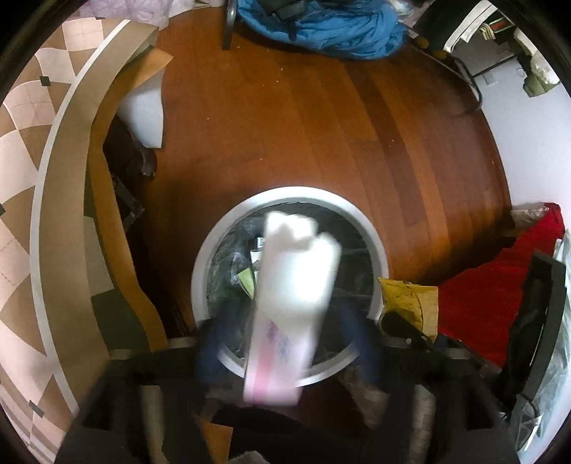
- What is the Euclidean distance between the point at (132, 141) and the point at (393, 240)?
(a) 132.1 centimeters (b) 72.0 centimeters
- (b)
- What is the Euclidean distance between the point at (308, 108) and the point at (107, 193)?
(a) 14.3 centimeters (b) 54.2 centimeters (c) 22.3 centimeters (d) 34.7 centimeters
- (b)
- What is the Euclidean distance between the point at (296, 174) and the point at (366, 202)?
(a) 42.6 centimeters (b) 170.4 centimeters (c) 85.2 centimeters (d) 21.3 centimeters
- (d)
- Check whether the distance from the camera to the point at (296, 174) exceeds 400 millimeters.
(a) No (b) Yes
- (b)
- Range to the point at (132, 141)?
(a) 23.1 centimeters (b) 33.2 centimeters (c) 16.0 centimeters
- (b)
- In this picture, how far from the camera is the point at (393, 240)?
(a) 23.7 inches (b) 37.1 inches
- (a)
